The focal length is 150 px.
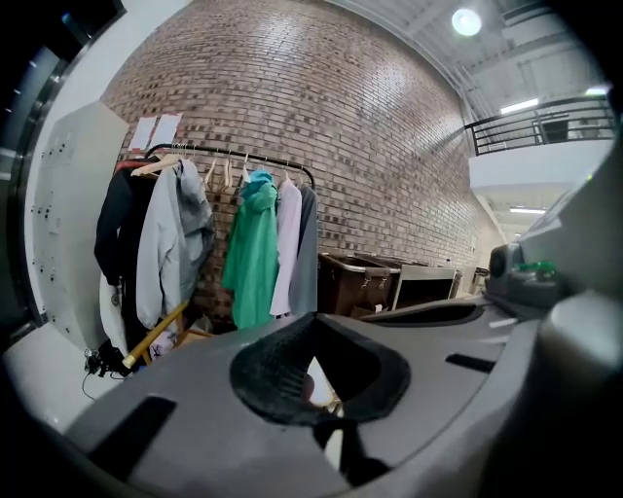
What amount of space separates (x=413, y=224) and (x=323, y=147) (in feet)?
3.80

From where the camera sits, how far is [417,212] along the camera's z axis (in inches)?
53.03

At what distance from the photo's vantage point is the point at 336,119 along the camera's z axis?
951mm

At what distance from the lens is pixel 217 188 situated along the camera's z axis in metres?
0.80

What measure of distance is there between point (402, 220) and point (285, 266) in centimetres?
127.4

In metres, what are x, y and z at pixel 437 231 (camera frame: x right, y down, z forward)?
(1.587, -0.198, 1.518)

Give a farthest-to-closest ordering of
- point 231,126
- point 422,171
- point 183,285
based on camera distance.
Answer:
point 422,171 > point 231,126 > point 183,285

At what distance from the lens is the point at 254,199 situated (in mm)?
547

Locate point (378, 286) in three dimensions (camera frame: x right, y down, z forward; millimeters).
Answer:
(320, 188, 661)

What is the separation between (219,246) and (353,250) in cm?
98.9

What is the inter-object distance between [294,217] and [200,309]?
0.96m

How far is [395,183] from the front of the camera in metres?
1.21

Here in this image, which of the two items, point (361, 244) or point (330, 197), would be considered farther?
point (361, 244)

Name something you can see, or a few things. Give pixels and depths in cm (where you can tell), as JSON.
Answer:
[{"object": "brick wall", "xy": [369, 118], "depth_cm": 103.2}, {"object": "clothes rack", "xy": [235, 155]}]

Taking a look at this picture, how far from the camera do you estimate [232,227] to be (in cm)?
81.7

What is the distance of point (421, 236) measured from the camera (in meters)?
1.42

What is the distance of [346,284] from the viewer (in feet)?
2.12

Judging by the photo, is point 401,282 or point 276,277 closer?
point 276,277
